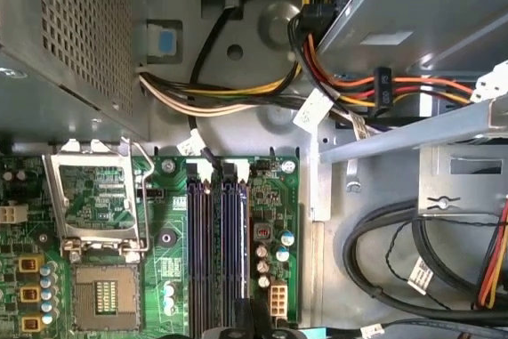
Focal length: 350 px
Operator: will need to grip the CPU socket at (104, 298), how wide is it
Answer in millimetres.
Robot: 39
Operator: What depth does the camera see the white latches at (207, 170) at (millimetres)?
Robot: 196
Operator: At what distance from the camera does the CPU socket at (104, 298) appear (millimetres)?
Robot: 217
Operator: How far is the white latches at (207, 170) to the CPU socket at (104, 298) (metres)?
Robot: 0.102
